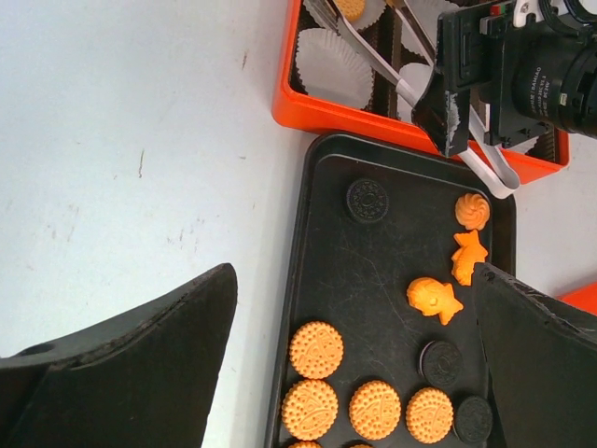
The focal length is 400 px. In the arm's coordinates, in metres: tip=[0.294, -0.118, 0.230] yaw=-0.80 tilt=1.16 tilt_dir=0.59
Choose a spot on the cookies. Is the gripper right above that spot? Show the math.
Cookies: at (316, 350)
Going straight down, the gripper lands at: (263, 303)
Gap right in the image ~ 0.046 m
Gap up in the image ~ -0.040 m
Image right, in the arm's axes = (cos(yaw), sin(yaw)) = (cos(-0.80), sin(-0.80)) = (0.697, -0.717)
Image up, in the arm's axes = (-sin(yaw), cos(yaw)) = (0.717, 0.697)
Move = gap right * image right + gap up * image up = 0.046 * (0.697, -0.717) + (-0.040) * (0.717, 0.697) = (0.003, -0.061) m
Goal = tip + move = (0.294, -0.118) + (0.003, -0.061) = (0.297, -0.179) m
Distance to move = sqrt(0.003**2 + (-0.061)**2) = 0.061 m
Lined up (within 0.02 m)? 0.061 >= 0.02, so no
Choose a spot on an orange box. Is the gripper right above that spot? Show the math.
Orange box: at (334, 117)
Going straight down, the gripper lands at: (263, 303)
Gap right in the image ~ 0.048 m
Gap up in the image ~ 0.161 m
Image right, in the arm's axes = (cos(yaw), sin(yaw)) = (cos(-0.80), sin(-0.80)) = (0.697, -0.717)
Image up, in the arm's axes = (-sin(yaw), cos(yaw)) = (0.717, 0.697)
Move = gap right * image right + gap up * image up = 0.048 * (0.697, -0.717) + 0.161 * (0.717, 0.697) = (0.149, 0.078) m
Goal = tip + move = (0.294, -0.118) + (0.149, 0.078) = (0.443, -0.040) m
Distance to move = sqrt(0.149**2 + 0.078**2) = 0.168 m
Lined up (within 0.02 m)? 0.168 >= 0.02, so no
